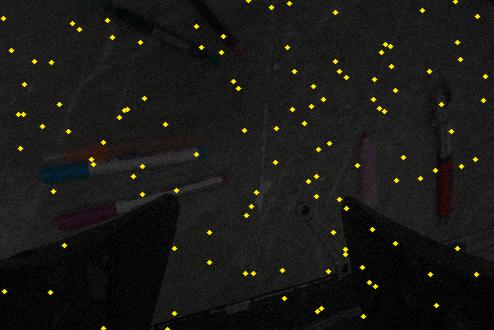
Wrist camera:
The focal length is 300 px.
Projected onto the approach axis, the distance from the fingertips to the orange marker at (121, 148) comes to 8 centimetres.
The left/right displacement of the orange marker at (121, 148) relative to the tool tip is 11 centimetres to the left.
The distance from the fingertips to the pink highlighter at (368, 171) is 27 centimetres.
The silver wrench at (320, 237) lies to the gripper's right.
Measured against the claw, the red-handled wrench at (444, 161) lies right.
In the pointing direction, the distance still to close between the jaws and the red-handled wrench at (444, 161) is 23 centimetres.
